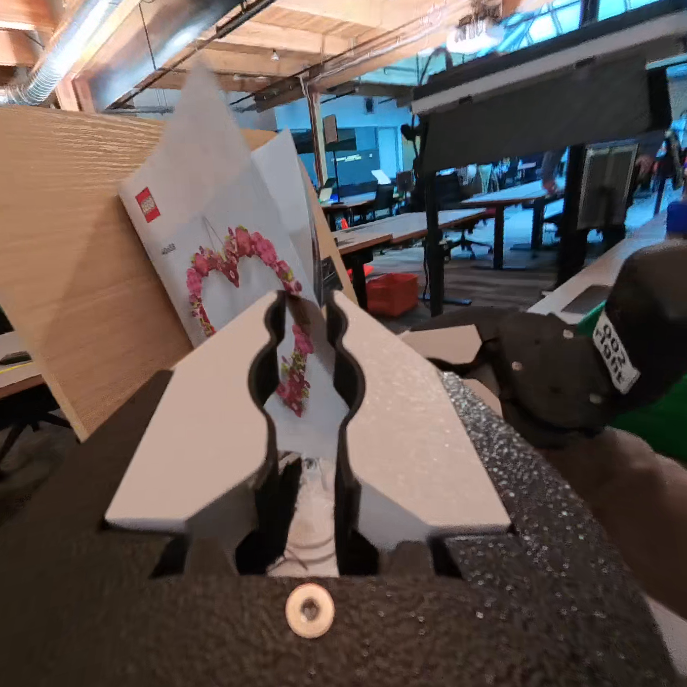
| the surface at (467,363) camera depth | 24.1 centimetres |
| the tilted wooden board at (47,245)–the surface at (278,156) distance | 11.6 centimetres |
| nearest to cam (the surface at (260,564)|the tilted wooden board at (47,245)) | the tilted wooden board at (47,245) |
